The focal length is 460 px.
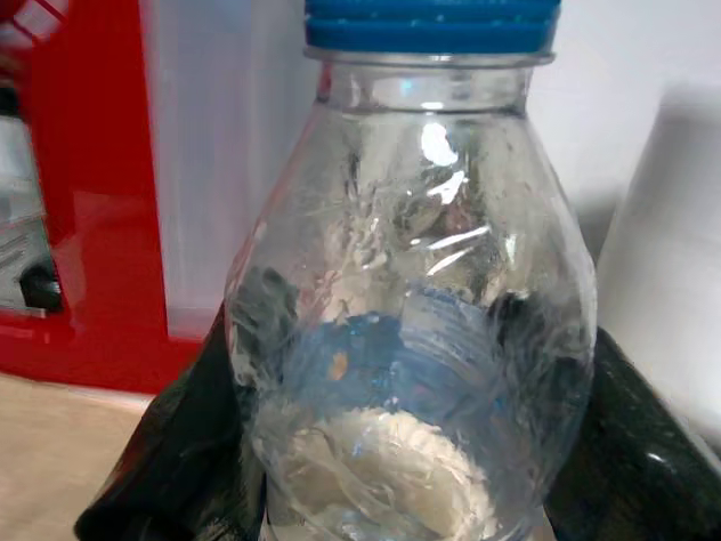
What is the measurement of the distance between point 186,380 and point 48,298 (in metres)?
0.204

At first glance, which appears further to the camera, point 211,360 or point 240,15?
point 240,15

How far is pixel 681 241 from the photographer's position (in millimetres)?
229

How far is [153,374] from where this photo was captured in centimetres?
24.3

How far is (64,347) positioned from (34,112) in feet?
0.381

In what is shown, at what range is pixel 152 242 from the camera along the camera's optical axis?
0.698 feet

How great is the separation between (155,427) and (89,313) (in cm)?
19.6

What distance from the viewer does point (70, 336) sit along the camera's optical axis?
232 millimetres

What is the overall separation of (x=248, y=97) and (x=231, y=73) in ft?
0.041

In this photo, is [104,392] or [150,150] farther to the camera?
[104,392]

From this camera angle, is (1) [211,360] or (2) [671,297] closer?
(1) [211,360]

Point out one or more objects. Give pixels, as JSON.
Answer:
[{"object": "blue cap", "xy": [432, 23]}]

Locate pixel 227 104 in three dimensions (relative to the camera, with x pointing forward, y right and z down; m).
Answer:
(0.199, -0.058, -0.072)

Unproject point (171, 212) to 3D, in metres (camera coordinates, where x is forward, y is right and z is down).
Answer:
(0.208, -0.085, -0.026)

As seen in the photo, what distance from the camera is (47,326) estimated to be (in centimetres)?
23.1

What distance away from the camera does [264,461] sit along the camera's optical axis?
0.070 metres

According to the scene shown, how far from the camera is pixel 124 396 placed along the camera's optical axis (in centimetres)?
25.2

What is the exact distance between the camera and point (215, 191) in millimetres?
212
